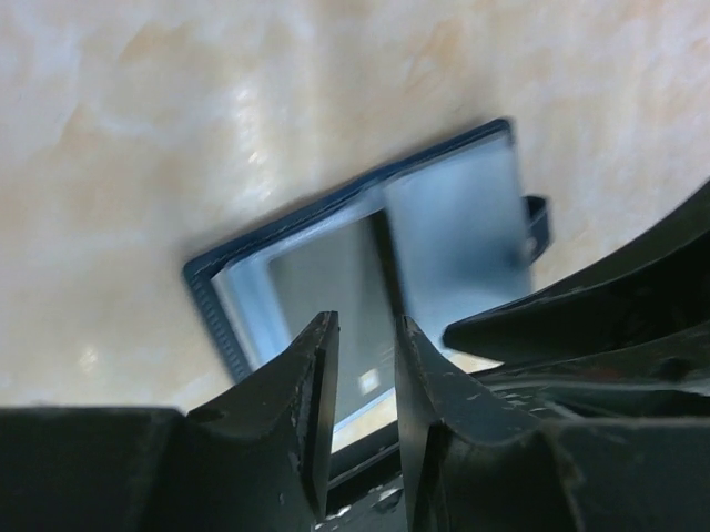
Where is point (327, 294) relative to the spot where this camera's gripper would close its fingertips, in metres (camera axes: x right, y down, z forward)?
(-0.013, -0.008, 0.037)

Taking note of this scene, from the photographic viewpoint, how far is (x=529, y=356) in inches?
7.99

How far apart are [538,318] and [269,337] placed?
10.6 cm

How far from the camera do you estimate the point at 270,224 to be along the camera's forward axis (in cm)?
17.5

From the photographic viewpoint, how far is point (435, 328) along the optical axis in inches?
8.78

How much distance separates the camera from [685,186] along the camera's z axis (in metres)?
0.366

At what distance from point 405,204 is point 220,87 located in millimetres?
83

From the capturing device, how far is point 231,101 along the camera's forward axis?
0.517ft

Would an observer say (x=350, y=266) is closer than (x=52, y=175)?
No

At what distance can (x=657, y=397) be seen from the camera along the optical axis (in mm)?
154

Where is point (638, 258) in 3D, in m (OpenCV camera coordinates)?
(0.104, -0.003, 0.173)

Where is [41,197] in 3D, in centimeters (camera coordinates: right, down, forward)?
(-8.8, -1.9, 13.5)

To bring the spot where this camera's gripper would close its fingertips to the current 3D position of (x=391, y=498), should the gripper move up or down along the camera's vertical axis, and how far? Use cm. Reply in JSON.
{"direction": "down", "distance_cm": 10.9}

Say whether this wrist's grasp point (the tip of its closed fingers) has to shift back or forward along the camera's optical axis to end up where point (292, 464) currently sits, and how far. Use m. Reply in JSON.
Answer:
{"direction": "back", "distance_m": 0.074}

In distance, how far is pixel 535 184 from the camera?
26.0 centimetres

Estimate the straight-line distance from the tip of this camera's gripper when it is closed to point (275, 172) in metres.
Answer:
0.066

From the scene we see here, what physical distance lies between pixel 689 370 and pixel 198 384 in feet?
0.530

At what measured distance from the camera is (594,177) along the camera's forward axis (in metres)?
0.290

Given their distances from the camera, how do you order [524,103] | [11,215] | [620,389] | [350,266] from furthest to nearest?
1. [524,103]
2. [350,266]
3. [620,389]
4. [11,215]

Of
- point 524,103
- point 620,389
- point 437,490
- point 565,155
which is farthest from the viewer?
point 565,155

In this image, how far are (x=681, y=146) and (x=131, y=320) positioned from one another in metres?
0.380

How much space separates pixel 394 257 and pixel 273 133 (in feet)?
0.225

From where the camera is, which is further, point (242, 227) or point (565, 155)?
point (565, 155)

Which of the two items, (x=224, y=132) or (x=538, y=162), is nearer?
(x=224, y=132)

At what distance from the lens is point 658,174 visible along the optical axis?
336 mm

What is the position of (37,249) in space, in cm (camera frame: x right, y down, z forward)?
(-9.1, -0.5, 13.8)

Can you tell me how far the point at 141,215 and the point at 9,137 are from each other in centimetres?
3.9
